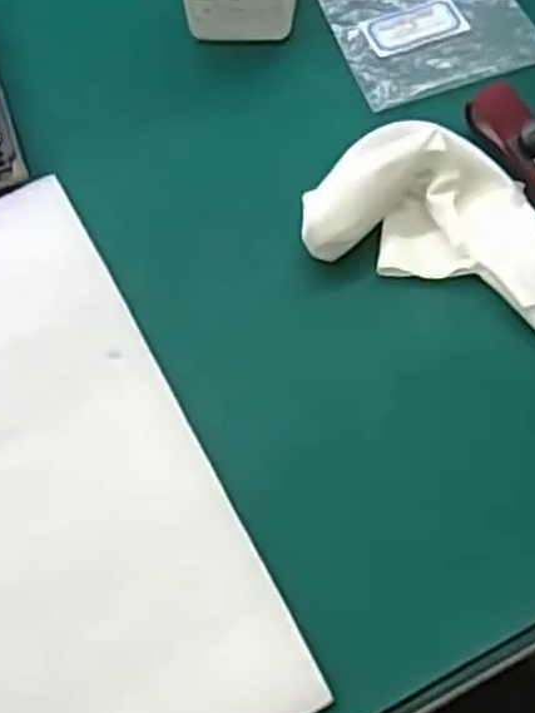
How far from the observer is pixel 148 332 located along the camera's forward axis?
0.377 meters

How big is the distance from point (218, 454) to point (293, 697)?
0.309ft

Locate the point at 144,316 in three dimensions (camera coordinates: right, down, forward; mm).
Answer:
(-51, -17, 382)

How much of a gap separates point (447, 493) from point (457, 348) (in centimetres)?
6.2

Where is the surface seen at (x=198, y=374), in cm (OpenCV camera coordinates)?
(-2.7, 0.7, 36.6)

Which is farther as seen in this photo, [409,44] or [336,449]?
[409,44]

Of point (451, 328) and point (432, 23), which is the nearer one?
point (451, 328)

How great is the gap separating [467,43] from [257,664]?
0.312 metres

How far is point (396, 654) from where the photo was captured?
0.991 feet

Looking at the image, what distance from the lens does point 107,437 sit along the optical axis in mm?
355

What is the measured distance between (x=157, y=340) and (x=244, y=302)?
0.040 metres

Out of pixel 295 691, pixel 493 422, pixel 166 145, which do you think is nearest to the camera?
pixel 295 691

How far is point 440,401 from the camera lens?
1.156 ft

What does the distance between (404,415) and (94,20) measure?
11.15 inches

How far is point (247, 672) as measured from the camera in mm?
303

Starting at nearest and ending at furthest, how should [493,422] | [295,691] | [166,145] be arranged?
[295,691] → [493,422] → [166,145]

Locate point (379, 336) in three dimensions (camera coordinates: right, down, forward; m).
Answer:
(0.046, -0.008, 0.367)

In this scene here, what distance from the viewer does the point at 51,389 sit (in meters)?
0.368

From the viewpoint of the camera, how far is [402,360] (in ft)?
1.187

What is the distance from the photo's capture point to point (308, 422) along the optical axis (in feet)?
1.156

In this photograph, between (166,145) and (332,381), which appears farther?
(166,145)

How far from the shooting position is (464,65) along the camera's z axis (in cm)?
43.0

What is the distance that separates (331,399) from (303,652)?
99 millimetres
